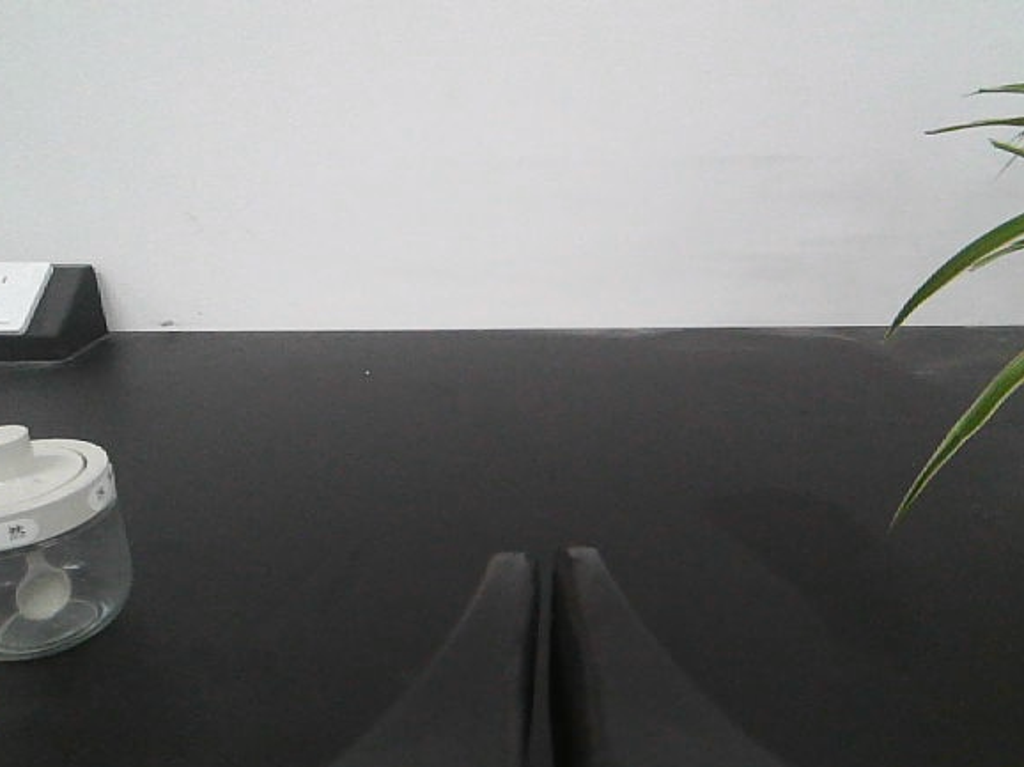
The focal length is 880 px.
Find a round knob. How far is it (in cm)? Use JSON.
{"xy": [6, 456], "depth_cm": 38.8}
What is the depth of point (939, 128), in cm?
83.2
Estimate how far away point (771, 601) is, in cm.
43.8
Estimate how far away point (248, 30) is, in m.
0.769
